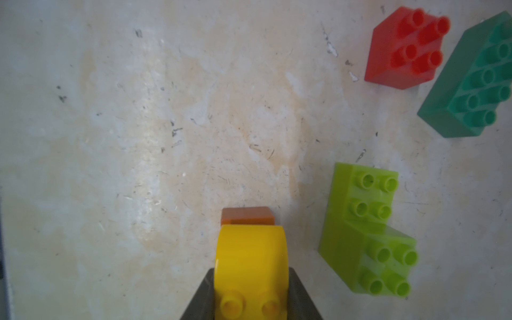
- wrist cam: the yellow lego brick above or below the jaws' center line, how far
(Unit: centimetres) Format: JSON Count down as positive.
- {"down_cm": -2.4}
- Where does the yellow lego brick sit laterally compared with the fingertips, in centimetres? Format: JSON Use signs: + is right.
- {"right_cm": -0.1}
